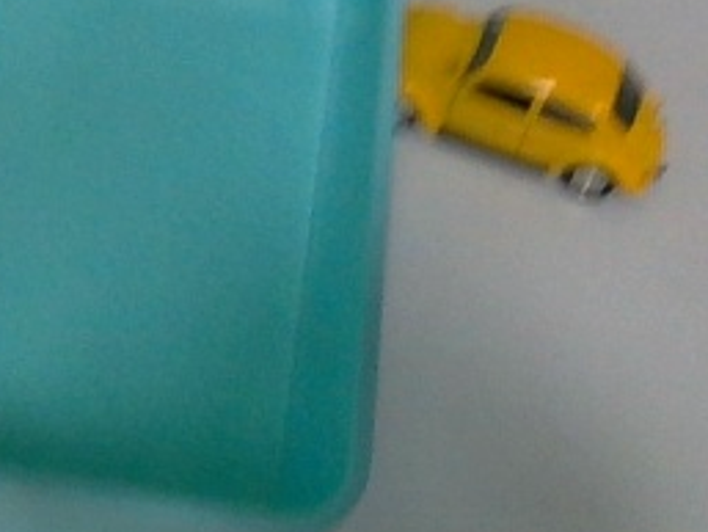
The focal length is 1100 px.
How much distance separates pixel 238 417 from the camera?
12.52 inches

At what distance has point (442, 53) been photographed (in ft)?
1.231

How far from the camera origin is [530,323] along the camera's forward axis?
0.356 m

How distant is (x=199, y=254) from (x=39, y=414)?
0.069 metres

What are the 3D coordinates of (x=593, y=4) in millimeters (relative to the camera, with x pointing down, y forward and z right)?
(-105, 438, 95)

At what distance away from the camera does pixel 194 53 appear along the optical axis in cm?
38.4

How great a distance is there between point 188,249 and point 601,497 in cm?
14.2

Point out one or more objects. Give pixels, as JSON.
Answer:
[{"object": "box wall", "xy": [356, 161]}]

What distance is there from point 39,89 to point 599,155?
18.8 cm

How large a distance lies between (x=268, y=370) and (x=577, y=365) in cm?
9.7

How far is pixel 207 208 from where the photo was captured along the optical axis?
1.156 feet

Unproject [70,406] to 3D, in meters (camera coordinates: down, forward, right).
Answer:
(0.039, 0.311, -0.080)

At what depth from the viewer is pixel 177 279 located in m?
0.337

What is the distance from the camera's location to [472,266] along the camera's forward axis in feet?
1.192

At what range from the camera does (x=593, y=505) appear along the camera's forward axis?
0.327m
